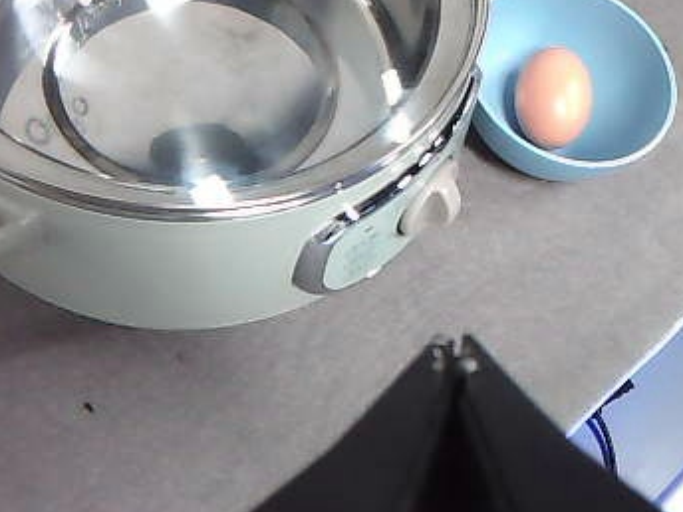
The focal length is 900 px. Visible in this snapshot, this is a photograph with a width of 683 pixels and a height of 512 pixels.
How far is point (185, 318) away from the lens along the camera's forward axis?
0.398 meters

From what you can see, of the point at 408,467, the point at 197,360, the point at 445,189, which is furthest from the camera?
the point at 197,360

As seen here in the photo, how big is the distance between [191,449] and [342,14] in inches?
8.78

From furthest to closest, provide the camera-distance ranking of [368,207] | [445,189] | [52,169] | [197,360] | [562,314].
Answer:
[562,314], [197,360], [445,189], [368,207], [52,169]

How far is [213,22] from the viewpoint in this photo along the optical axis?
466 mm

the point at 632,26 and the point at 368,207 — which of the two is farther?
the point at 632,26

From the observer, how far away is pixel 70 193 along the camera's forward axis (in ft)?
1.032

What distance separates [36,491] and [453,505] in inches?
13.11

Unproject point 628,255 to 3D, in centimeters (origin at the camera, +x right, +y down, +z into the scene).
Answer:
(15.8, 0.0, 48.6)

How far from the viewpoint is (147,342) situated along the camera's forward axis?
0.440 meters

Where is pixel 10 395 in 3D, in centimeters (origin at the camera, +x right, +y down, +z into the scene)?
(-14.3, 6.0, 42.5)

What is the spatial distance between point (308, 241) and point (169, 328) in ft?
0.300

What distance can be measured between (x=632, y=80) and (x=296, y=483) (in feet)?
1.460

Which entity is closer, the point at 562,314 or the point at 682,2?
the point at 562,314

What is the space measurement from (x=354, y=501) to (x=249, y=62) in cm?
40.1

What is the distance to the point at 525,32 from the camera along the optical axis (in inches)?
19.63

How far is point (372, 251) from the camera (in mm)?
382

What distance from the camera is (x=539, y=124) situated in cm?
47.5

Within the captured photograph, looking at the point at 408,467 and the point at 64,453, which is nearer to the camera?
the point at 408,467

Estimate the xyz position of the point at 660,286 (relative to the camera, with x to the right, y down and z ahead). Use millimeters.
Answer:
(174, 18, 480)

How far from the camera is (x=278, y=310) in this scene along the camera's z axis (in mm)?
404

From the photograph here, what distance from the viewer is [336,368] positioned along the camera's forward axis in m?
0.445

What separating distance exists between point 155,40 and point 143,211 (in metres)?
0.174
